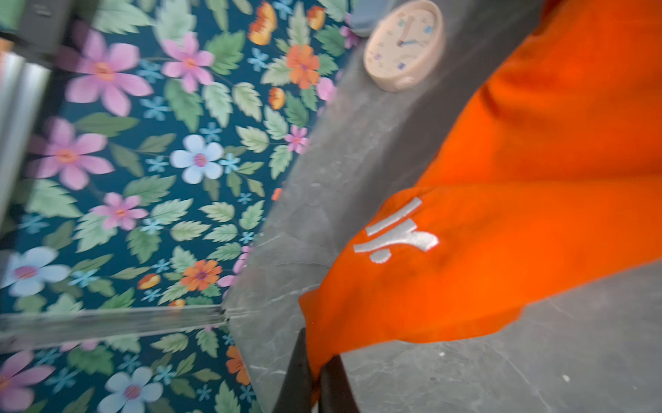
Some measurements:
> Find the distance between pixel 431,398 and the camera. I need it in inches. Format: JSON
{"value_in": 10.8}
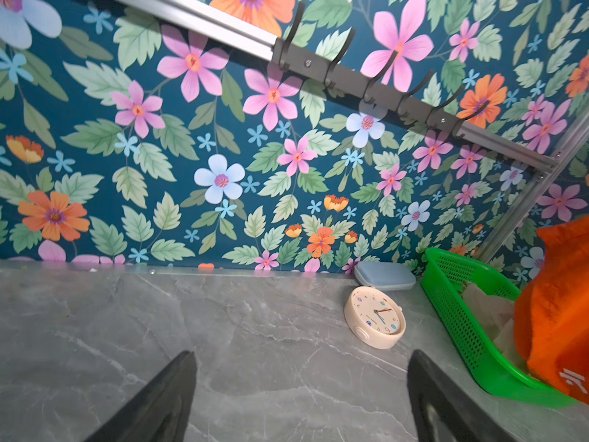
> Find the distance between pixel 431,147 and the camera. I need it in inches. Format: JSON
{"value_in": 21.6}
